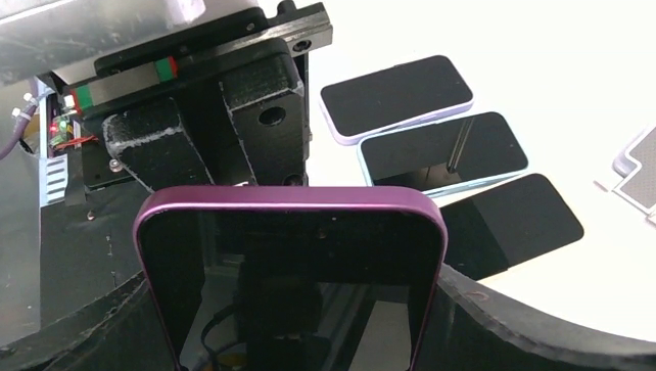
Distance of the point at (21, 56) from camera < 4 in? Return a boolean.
true
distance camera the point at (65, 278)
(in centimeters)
about 36.5 cm
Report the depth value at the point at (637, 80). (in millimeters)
about 483 mm
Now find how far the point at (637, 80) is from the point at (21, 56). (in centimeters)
about 56.1 cm
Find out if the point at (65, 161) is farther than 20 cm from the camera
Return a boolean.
true
